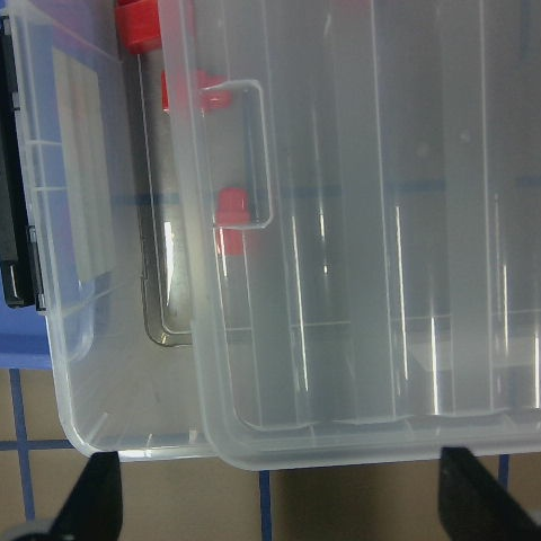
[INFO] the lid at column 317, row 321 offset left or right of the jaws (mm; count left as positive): -62
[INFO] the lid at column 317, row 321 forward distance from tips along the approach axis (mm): 339
